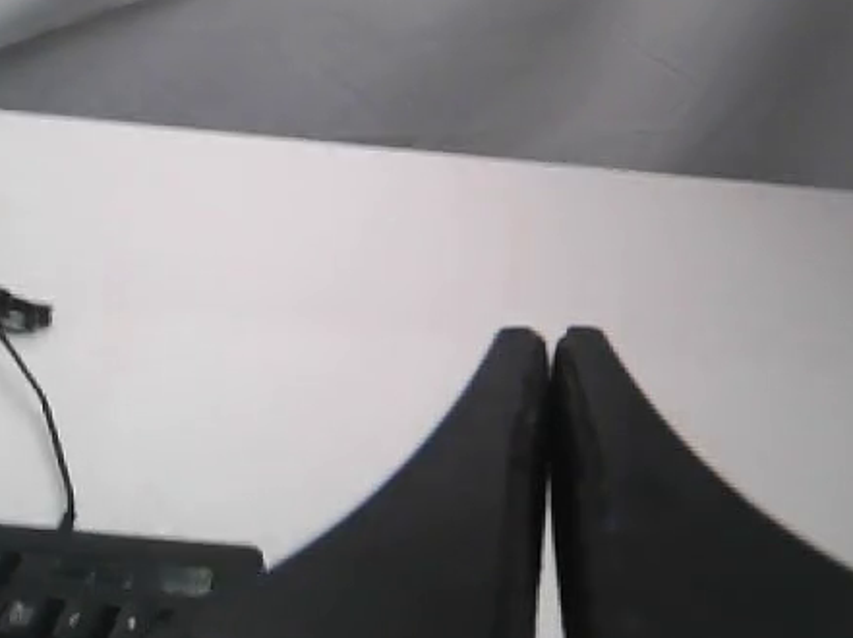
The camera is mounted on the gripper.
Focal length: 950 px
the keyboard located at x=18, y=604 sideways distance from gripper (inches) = left 7
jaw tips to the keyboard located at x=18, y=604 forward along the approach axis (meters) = 0.16
